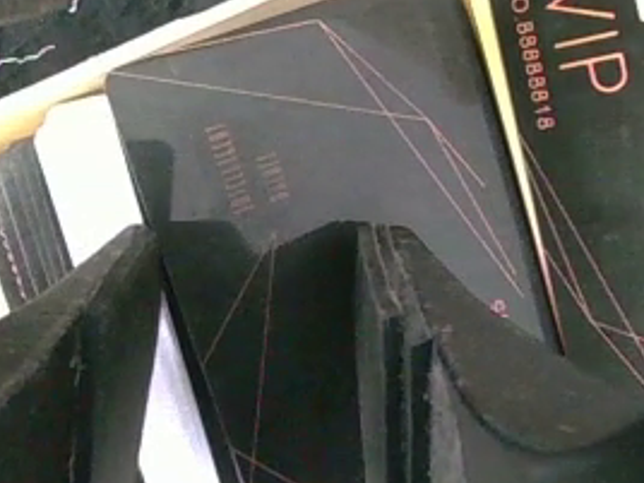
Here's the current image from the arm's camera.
Camera-to-point at column 481, row 203 range? No need to be exact. Tell me briefly.
Looks like 6 inches.
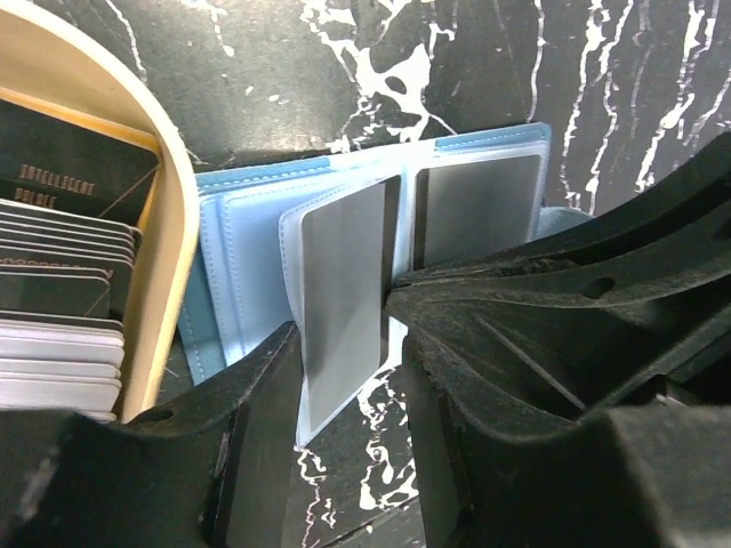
Camera-to-point at column 50, row 232 range? No need to be exact. Tell me briefly.
Looks like 4 inches.
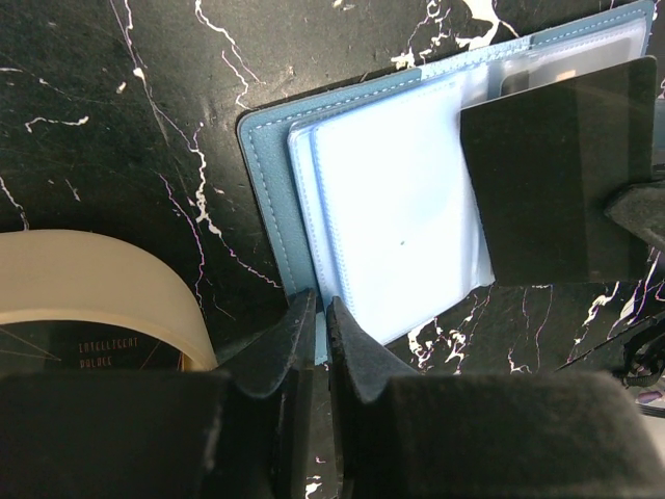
Camera-to-point at column 408, row 352 range? No need to be exact. Tell me briefly.
Looks like 8 inches.
